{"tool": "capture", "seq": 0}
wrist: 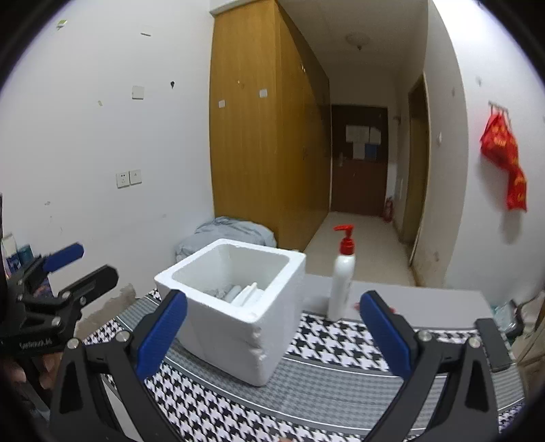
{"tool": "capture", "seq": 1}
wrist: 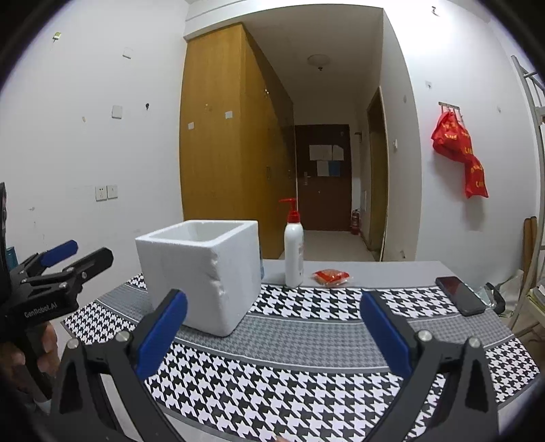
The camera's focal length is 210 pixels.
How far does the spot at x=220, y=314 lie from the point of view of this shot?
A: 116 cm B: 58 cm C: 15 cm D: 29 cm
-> D
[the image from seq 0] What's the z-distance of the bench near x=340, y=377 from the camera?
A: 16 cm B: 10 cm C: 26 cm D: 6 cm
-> C
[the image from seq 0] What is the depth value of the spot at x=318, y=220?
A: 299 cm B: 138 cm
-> A
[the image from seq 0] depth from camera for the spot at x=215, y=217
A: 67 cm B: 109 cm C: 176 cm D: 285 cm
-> C
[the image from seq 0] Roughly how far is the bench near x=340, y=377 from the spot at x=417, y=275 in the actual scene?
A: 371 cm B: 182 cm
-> B
